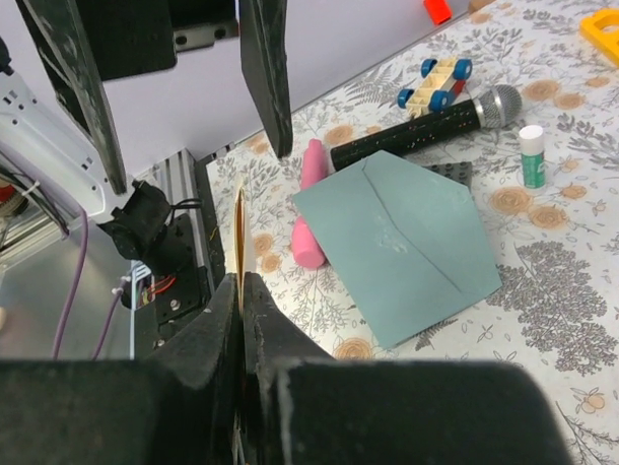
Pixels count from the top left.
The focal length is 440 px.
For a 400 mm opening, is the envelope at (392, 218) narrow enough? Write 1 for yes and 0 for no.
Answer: 1
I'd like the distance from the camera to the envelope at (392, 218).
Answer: About 19.3 in from the camera.
